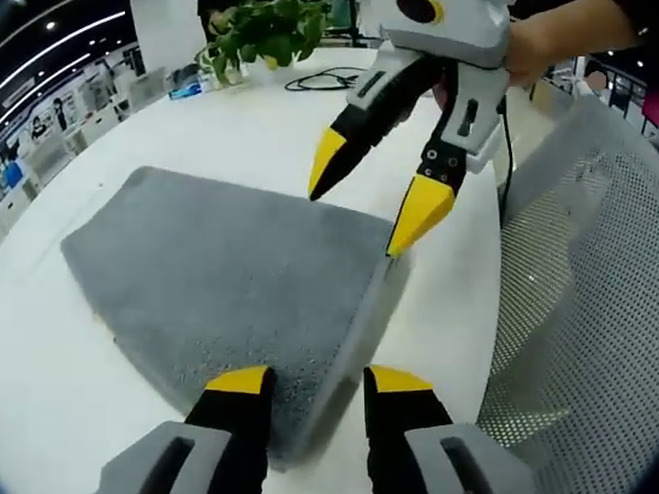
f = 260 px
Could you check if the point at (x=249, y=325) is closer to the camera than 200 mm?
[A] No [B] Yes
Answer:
[B] Yes
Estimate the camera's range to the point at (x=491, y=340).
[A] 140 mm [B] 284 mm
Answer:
[A] 140 mm
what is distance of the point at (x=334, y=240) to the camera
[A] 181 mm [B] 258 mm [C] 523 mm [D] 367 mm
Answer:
[A] 181 mm
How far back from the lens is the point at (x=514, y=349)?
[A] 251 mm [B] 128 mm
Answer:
[B] 128 mm
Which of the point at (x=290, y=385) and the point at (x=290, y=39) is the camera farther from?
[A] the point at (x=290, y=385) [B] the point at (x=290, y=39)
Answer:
[B] the point at (x=290, y=39)
